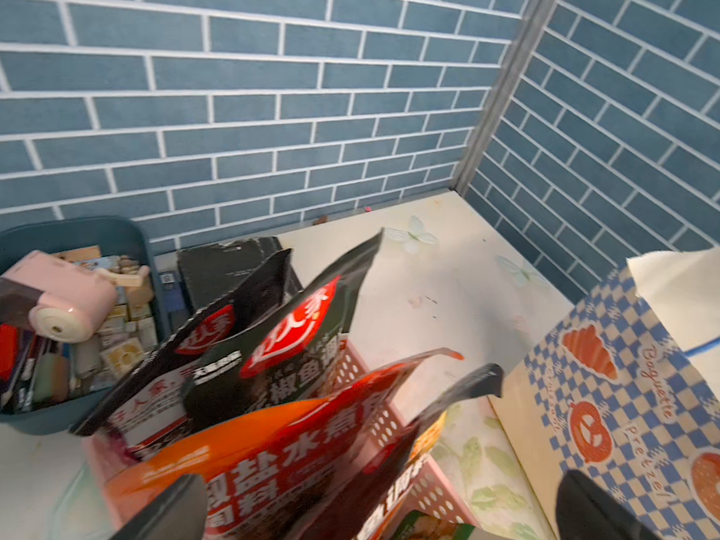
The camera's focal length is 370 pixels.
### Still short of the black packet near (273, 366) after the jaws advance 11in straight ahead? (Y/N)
N

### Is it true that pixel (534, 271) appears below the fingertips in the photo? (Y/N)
N

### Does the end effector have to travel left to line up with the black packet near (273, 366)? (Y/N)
Y

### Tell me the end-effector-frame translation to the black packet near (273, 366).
left 2.9in; down 3.2in; forward 5.4in

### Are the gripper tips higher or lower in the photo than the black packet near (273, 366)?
lower

